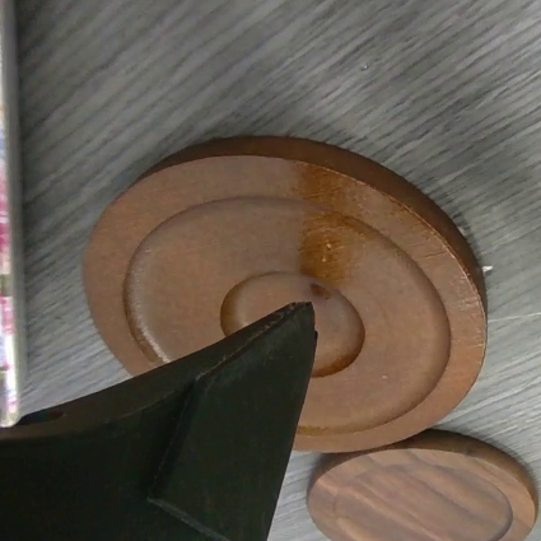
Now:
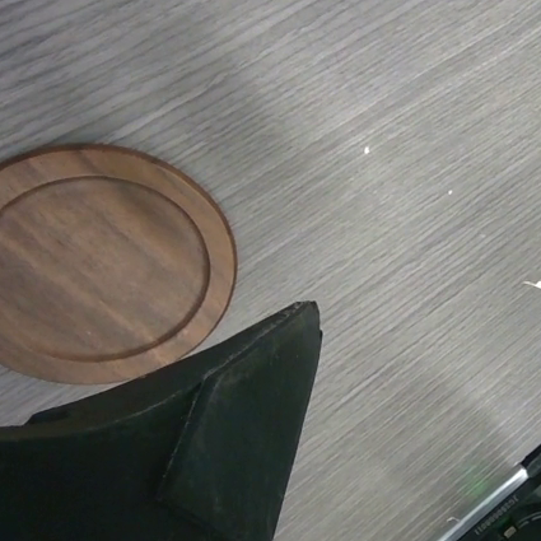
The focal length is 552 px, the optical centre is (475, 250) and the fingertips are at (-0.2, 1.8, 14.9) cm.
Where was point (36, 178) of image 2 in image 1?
[374, 464]
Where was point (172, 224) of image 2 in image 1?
[483, 490]
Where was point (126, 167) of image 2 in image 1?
[446, 459]
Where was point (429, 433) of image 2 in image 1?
out of view
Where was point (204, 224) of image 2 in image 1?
[510, 492]
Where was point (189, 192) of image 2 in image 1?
[499, 474]
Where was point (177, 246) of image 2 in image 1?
[486, 502]
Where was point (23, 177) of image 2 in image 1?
[365, 464]
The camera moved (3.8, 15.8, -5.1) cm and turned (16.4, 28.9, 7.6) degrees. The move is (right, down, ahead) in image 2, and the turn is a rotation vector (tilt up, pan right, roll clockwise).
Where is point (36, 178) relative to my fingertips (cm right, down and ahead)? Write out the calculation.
Match in image 1: (374, 464)
Lens distortion: small
With the camera's turn undone = (374, 464) rotated by (-16.4, -28.9, -7.6) degrees = (20, 824)
Shift in y = 824 - 178 = 646 px
Pixels from centre = 824 - 250 = 574 px
Depth = (focal length * move down - pixels from centre * move ahead) / shift = (552 * 15.8 - 574 * (-5.1)) / 646 = (8721.6 - (-2927.4)) / 646 = 11649 / 646 = 18.0 cm
Right of the camera: about -14.6 cm
Down from the camera: about -2.4 cm
From the fingertips = (right, down, depth) - fingertips = (-14.6, -2.4, 18.0) - (-0.2, 1.8, 14.9) = (-14.4, -4.2, 3.1) cm
Between the fingers? no
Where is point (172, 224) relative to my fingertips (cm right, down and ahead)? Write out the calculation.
Match in image 1: (483, 490)
Lens distortion: small
With the camera's turn undone = (483, 490) rotated by (-16.4, -28.9, -7.6) degrees = (207, 783)
Shift in y = 783 - 224 = 559 px
Pixels from centre = 783 - 250 = 533 px
Depth = (focal length * move down - pixels from centre * move ahead) / shift = (552 * 15.8 - 533 * (-5.1)) / 559 = (8721.6 - (-2718.3)) / 559 = 11439.9 / 559 = 20.5 cm
Right of the camera = (x - centre x) * depth / focal length = (172 - 475) * 20.5 / 552 = -11.3 cm
Down from the camera = (y - centre y) * depth / focal length = (224 - 250) * 20.5 / 552 = -1.0 cm
From the fingertips = (right, down, depth) - fingertips = (-11.3, -1.0, 20.5) - (-0.2, 1.8, 14.9) = (-11.1, -2.8, 5.6) cm
Between the fingers? no
